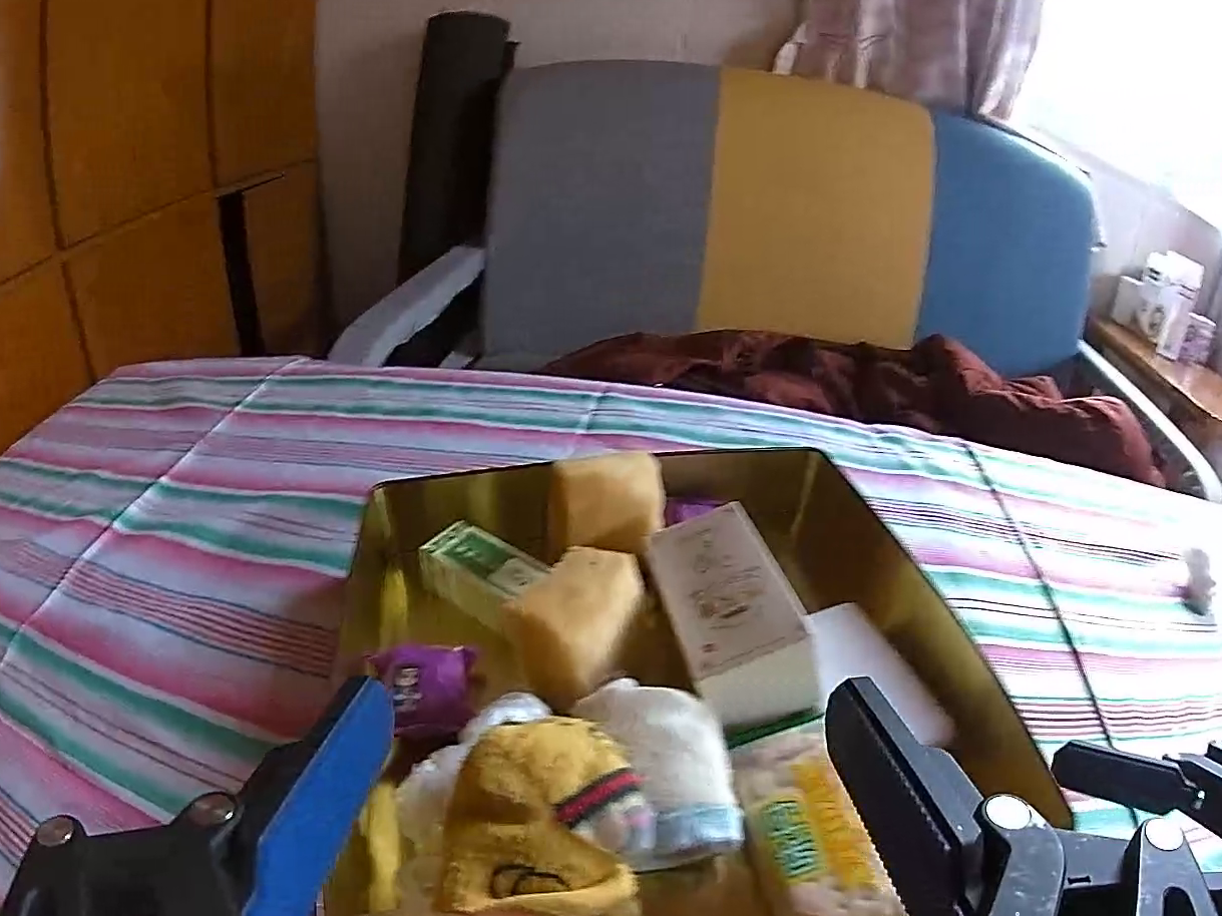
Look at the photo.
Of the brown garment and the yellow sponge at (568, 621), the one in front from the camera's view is the yellow sponge.
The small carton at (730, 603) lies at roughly 25.4 cm from the camera.
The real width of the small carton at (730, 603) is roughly 5.3 cm.
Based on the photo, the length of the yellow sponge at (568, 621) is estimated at 6.7 cm.
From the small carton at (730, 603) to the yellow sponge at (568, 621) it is 6.8 cm.
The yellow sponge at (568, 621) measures 4.6 cm across.
